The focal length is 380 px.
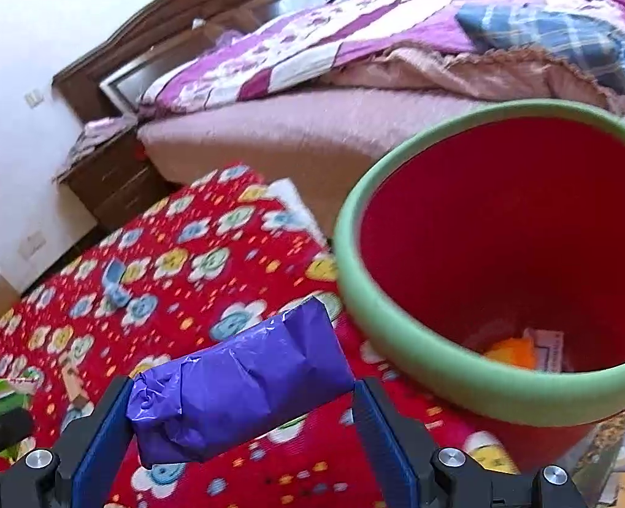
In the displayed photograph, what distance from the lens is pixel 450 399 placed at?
14.6 cm

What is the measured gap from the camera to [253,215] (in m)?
0.33

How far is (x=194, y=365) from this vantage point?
107 mm

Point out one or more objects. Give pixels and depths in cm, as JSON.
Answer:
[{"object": "bin", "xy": [491, 391], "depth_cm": 13.1}, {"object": "purple wrapper", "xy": [237, 385], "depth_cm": 10.3}]

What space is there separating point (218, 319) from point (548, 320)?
342 millimetres

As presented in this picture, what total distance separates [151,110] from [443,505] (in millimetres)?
1929

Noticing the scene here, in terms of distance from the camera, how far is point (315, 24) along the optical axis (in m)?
1.75

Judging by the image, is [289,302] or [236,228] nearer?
[289,302]

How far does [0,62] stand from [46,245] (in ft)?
3.63

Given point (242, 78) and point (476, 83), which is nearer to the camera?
point (476, 83)

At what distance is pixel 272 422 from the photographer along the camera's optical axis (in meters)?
0.10

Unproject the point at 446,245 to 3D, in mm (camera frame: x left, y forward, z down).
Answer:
(-121, 326, -9)

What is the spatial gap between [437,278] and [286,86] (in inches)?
34.51

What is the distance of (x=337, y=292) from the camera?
22.0 centimetres

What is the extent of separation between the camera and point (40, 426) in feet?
0.74

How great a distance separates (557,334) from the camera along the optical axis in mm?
345

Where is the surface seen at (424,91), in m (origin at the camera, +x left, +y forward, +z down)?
(-0.228, 0.674, -0.317)

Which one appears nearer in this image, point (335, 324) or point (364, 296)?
point (364, 296)
